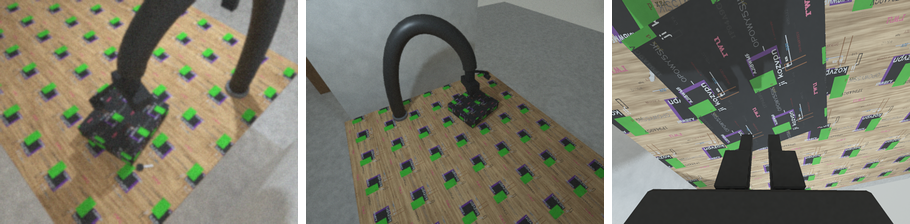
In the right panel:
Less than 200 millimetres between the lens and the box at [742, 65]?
yes
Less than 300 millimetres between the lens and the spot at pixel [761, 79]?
yes
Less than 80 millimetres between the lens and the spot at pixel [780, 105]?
no
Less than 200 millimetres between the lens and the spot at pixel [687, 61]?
yes
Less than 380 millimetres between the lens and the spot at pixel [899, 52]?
yes
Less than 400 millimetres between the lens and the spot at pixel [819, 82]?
yes
